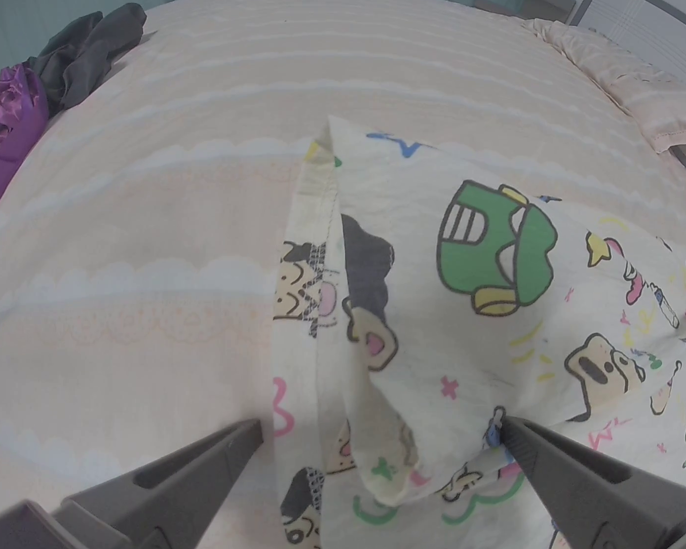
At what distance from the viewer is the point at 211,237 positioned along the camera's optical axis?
0.108 meters

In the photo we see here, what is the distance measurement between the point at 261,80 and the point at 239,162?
10.5cm

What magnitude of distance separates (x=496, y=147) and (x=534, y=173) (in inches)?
1.27

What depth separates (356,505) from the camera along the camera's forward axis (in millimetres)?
62

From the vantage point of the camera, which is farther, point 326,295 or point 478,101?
point 478,101

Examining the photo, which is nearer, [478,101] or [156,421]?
[156,421]

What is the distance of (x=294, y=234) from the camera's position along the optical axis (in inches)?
4.27

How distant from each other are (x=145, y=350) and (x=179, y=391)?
0.075ft

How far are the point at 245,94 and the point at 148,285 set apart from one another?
0.492ft

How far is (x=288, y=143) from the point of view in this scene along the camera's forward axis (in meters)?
0.136

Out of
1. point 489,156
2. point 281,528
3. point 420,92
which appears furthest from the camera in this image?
point 420,92

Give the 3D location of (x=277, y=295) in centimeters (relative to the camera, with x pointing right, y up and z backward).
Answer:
(-2.5, -0.8, -9.6)

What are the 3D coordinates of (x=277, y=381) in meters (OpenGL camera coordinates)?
(-0.023, -0.036, -0.083)

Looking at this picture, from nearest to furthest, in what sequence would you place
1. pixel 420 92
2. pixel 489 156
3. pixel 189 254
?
pixel 189 254 < pixel 489 156 < pixel 420 92

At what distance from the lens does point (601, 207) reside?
0.451 ft

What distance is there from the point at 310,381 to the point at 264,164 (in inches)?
4.25

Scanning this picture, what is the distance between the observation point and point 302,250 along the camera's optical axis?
105 millimetres

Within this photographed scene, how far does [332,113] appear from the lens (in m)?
0.152

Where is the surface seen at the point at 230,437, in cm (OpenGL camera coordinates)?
(-3.7, -5.0, -6.8)

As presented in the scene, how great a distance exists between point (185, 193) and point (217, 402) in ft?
0.328

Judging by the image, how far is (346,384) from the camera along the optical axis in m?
0.082

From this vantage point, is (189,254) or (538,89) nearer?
(189,254)

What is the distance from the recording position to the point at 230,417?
0.077 metres
